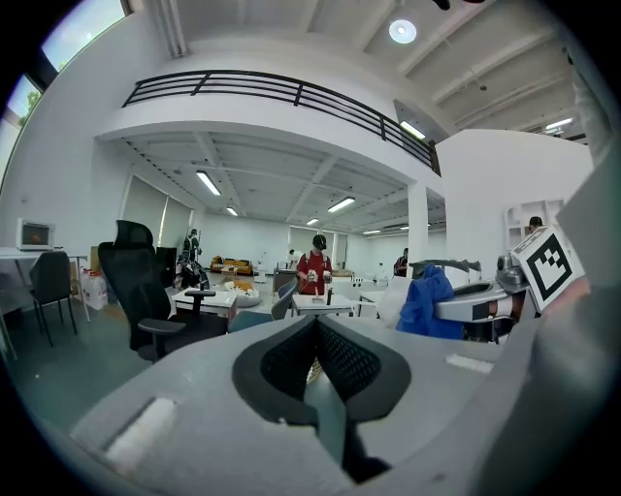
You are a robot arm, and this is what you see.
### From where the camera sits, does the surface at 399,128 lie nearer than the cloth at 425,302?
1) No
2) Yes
1

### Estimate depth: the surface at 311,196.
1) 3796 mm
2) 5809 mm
1

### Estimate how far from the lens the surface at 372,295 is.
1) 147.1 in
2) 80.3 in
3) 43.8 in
2

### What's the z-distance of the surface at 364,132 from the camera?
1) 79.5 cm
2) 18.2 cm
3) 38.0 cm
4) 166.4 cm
4

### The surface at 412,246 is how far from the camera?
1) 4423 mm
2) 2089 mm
2

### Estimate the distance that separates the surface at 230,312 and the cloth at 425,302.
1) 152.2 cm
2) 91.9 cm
1

